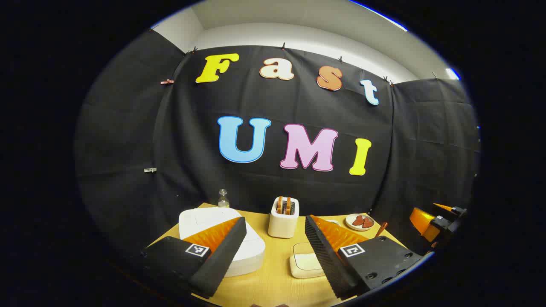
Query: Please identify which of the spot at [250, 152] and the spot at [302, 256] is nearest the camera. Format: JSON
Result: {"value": "spot at [302, 256]"}
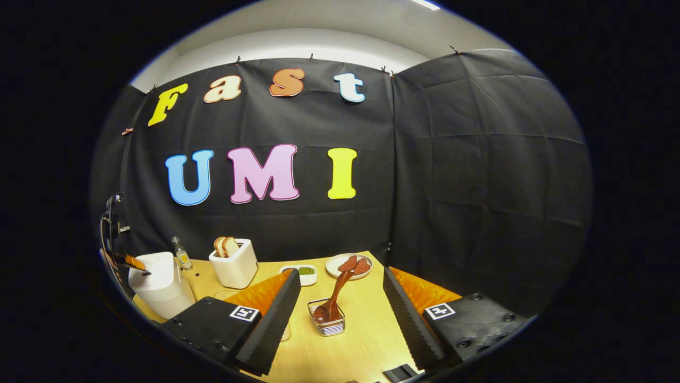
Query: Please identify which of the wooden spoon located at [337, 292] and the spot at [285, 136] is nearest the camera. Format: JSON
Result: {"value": "wooden spoon located at [337, 292]"}
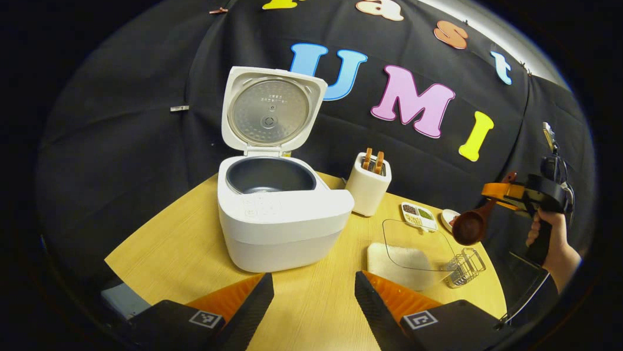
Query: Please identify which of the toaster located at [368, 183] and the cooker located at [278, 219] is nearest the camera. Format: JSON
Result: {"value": "cooker"}
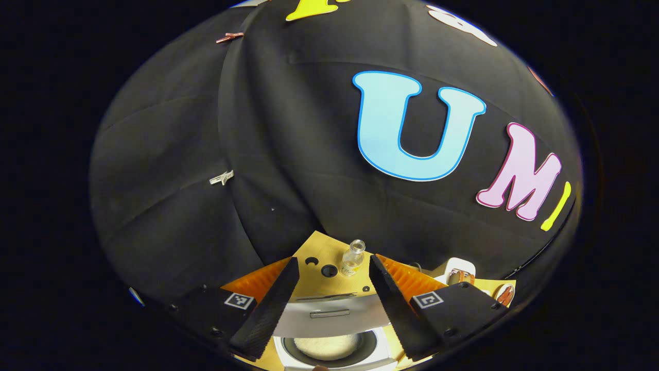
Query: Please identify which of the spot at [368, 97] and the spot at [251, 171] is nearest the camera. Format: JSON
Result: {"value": "spot at [368, 97]"}
